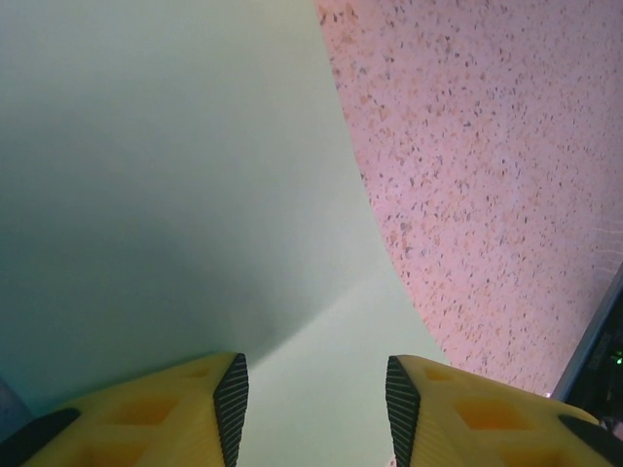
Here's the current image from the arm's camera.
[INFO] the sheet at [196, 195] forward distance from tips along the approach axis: 10 mm
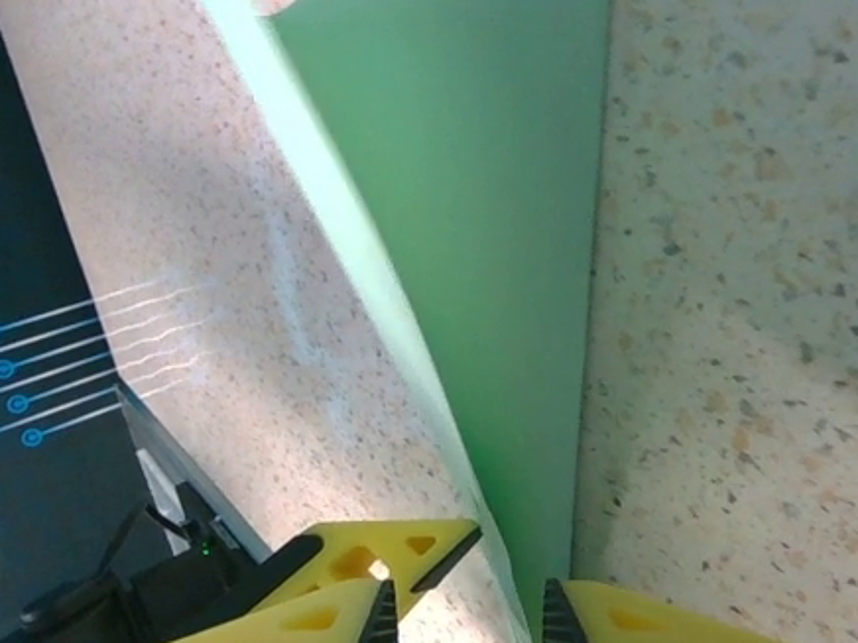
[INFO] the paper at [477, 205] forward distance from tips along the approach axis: 76 mm
